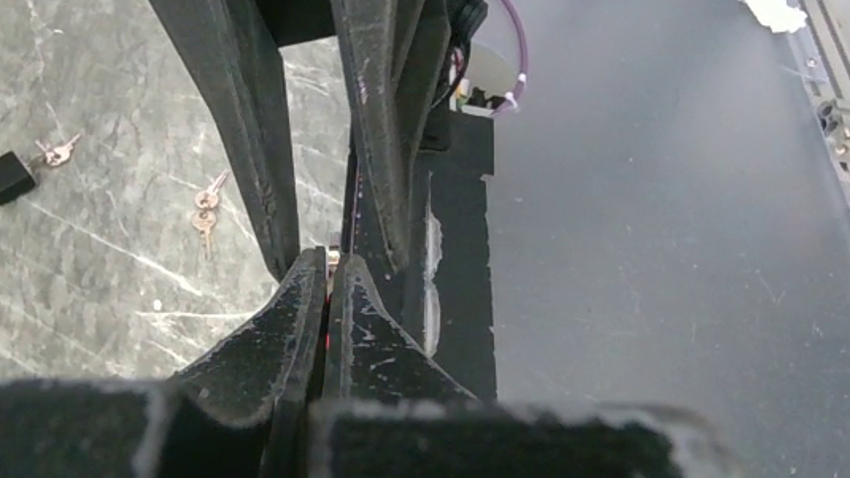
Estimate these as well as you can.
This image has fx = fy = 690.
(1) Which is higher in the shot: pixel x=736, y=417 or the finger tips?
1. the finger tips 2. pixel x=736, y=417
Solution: 1
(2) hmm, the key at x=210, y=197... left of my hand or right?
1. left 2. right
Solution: 1
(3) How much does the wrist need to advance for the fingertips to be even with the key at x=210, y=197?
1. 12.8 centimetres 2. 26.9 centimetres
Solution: 2
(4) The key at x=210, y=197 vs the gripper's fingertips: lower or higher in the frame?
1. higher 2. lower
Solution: 1
